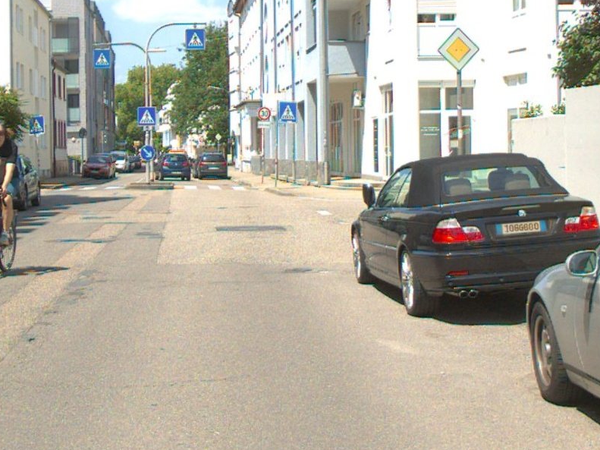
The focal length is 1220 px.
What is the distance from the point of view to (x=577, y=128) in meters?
16.7

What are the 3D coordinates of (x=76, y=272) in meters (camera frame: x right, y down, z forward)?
(-2.73, 0.56, 14.87)

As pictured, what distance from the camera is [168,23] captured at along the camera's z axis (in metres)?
49.0

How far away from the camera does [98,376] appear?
8081 mm

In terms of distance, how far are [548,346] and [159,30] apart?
1693 inches

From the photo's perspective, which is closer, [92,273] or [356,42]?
[92,273]

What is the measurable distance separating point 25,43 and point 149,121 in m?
16.8

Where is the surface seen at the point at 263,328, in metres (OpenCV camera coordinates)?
(-0.32, 0.84, 10.53)

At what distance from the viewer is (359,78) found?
1874 inches

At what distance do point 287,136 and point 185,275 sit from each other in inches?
1704

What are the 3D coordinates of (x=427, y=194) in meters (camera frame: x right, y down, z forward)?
(1.16, -0.27, 11.35)

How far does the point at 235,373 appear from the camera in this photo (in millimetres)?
8270

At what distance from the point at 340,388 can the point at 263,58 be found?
6217cm

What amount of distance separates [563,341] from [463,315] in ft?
12.6

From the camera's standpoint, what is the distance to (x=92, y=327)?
10254 mm

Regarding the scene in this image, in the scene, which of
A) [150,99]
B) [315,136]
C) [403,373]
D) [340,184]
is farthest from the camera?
[150,99]

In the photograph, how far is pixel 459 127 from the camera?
42.8 meters

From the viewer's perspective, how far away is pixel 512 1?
38.3 meters

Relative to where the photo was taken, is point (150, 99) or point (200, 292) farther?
point (150, 99)

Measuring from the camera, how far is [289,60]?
5754 centimetres

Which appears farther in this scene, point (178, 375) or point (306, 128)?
point (306, 128)

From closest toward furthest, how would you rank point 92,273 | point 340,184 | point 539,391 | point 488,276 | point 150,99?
point 539,391 → point 488,276 → point 92,273 → point 340,184 → point 150,99

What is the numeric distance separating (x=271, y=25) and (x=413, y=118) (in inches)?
1015
